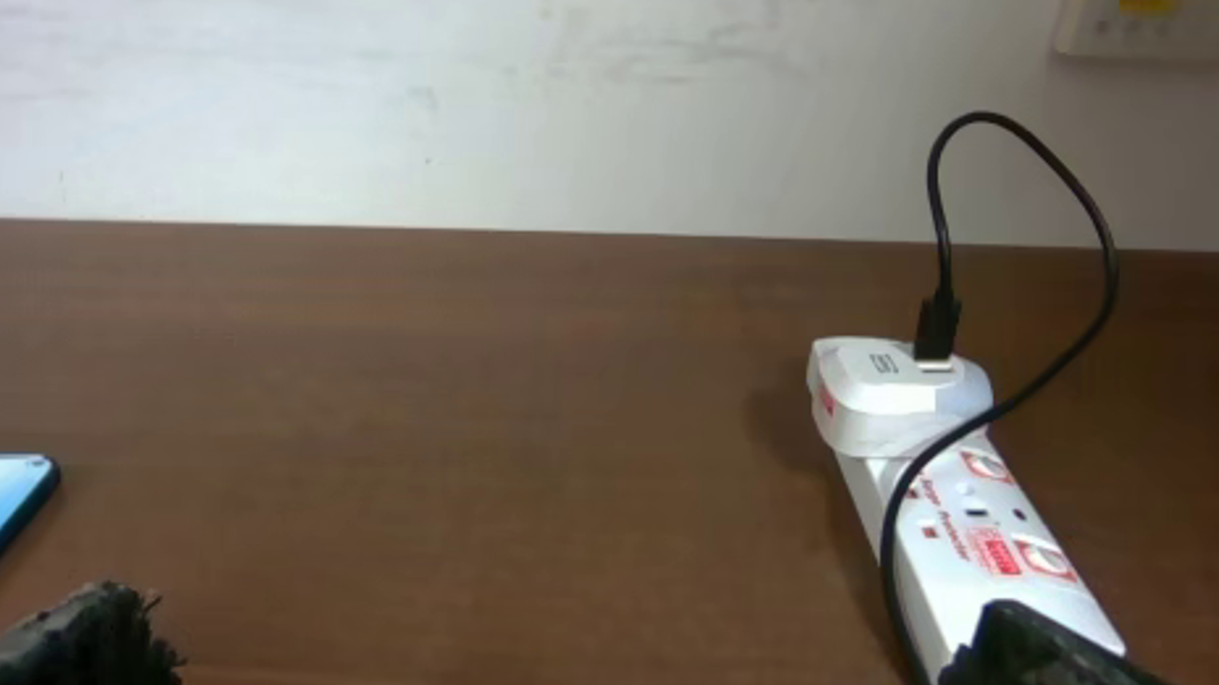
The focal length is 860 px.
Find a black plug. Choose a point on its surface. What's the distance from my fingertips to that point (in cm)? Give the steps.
Where the fingertips would meet: pixel (563, 635), depth: about 9.5 cm
Black plug: pixel (936, 316), depth: about 36.0 cm
Ahead = object depth - fingertip depth = 36.0 - 9.5 = 26.5 cm
Right of the fingertips: about 15.7 cm
Down from the fingertips: about -3.7 cm
Total distance = sqrt(ahead^2 + right^2 + down^2) = sqrt(26.5^2 + 15.7^2 + (-3.7)^2) = 31.0 cm
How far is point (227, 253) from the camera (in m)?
0.58
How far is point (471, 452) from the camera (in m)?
0.40
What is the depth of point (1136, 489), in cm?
38.9
